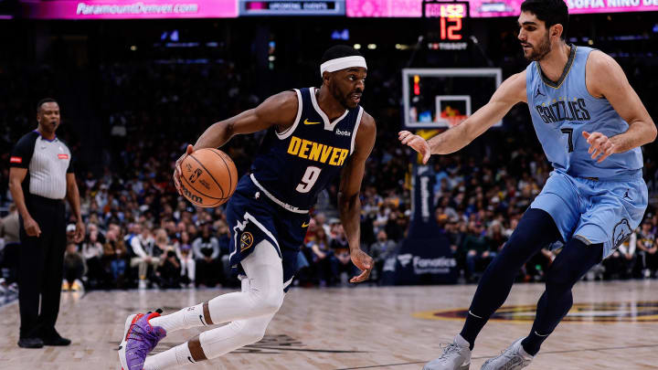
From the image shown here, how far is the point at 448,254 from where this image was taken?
14.6m

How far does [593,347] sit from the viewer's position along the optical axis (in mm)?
6000

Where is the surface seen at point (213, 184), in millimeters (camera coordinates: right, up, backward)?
(-598, 5, -4137)

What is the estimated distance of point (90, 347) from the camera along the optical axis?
6.20 meters

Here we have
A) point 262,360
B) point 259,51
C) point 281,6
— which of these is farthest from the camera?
point 259,51

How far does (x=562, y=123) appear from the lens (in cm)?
405

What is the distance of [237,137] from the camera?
22031 mm

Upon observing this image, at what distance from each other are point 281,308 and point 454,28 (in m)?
6.32

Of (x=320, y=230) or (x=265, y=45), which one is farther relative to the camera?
(x=265, y=45)

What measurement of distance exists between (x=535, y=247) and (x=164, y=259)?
11160mm

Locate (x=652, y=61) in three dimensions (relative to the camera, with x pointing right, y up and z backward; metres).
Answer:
(10.38, 3.96, -25.69)

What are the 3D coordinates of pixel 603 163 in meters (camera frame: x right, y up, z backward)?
(1.37, 0.10, -3.99)

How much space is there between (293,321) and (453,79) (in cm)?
706

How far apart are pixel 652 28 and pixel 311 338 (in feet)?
72.7

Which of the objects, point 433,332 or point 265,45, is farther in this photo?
point 265,45

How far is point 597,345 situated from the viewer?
610 cm

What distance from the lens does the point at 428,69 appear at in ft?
44.0

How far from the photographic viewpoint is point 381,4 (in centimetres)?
2209

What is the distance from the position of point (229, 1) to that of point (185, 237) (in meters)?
9.01

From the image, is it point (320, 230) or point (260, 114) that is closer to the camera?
point (260, 114)

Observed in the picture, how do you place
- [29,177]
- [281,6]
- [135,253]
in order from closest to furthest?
[29,177], [135,253], [281,6]

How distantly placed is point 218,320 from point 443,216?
12.6 metres

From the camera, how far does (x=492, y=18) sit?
24.1 meters
